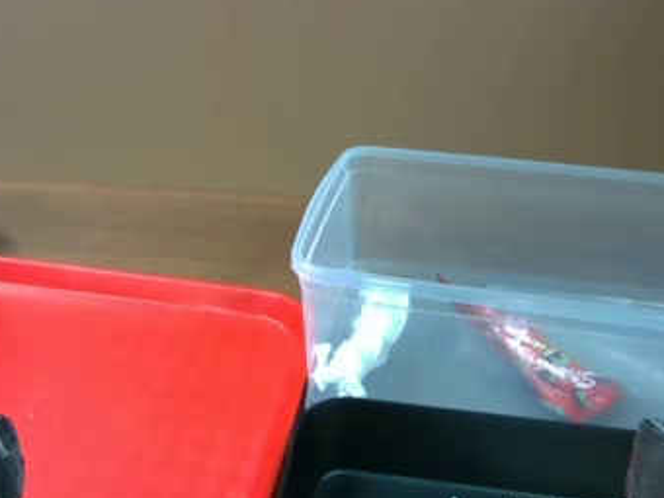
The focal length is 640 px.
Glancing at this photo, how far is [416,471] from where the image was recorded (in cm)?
32.5

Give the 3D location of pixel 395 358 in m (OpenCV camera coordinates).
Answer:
(0.032, 0.055, 0.325)

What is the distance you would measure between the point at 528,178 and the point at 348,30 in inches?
8.80

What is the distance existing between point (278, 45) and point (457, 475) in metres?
0.40

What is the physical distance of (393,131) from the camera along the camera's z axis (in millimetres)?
591

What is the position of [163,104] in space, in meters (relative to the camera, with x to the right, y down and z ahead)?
(-0.161, -0.139, 0.598)

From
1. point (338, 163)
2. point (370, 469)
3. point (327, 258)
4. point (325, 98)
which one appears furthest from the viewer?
point (325, 98)

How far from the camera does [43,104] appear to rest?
608 mm

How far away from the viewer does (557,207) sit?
1.427 feet

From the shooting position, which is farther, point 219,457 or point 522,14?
point 522,14

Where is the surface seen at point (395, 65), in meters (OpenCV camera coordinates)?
(0.057, -0.165, 0.562)

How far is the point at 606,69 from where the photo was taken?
547 millimetres

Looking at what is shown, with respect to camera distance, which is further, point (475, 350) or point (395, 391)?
point (395, 391)

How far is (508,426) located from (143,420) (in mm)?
195

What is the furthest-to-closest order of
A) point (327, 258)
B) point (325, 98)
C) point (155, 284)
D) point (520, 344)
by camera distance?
point (325, 98)
point (155, 284)
point (327, 258)
point (520, 344)

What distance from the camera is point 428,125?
23.04 inches

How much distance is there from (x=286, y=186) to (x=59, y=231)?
0.21 m

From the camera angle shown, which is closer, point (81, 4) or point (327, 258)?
point (327, 258)

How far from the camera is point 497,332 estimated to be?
299 millimetres

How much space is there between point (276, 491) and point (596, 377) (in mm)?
156

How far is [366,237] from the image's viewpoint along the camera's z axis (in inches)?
18.50

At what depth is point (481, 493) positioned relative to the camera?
1.046 ft

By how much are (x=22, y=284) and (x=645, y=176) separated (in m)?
0.45
